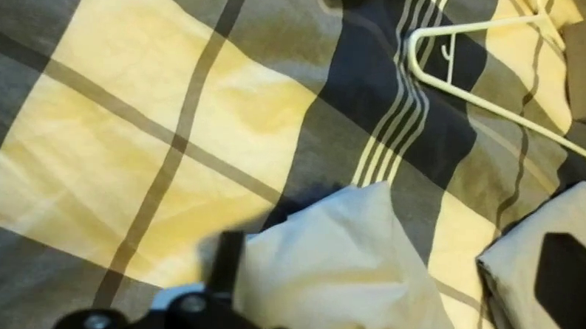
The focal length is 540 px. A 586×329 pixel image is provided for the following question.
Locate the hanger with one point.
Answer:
[511, 118]

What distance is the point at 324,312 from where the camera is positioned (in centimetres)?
29.5

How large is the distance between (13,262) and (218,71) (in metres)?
0.156

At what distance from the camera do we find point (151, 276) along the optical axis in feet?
0.955

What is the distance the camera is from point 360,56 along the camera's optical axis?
397 millimetres

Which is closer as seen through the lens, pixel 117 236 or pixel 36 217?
pixel 36 217

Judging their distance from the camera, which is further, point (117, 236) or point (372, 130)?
point (372, 130)

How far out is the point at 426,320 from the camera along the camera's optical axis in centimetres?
37.6

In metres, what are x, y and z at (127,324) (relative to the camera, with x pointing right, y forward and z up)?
(-0.033, 0.107, -0.032)

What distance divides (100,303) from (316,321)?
11.4cm

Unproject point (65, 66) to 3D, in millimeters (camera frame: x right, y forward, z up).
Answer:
(-114, 274, 49)

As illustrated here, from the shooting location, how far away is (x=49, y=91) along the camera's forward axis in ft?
0.879

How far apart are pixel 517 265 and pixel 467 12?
230 mm

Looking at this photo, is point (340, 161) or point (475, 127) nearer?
point (340, 161)

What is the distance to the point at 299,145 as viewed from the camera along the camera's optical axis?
0.363 meters

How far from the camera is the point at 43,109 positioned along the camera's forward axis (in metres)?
0.265

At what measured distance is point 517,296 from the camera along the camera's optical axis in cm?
46.0

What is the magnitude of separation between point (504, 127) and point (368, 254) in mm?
261
